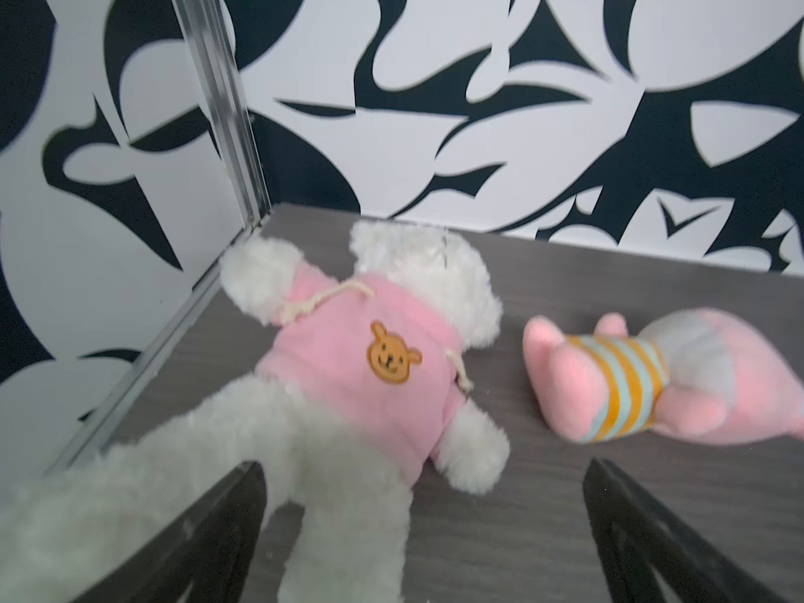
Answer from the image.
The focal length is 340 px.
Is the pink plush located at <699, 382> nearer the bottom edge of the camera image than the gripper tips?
No.

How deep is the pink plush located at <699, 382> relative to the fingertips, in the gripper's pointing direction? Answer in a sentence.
Depth-wise, along the approach, the pink plush located at <699, 382> lies in front of the fingers by 11.6 cm.

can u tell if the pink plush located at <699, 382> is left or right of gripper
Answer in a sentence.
Relative to my fingers, the pink plush located at <699, 382> is on my right.

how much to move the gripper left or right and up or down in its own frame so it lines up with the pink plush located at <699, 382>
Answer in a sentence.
To line the gripper up with the pink plush located at <699, 382> in its own frame, it should move 19.1 cm to the right and 6.9 cm down.

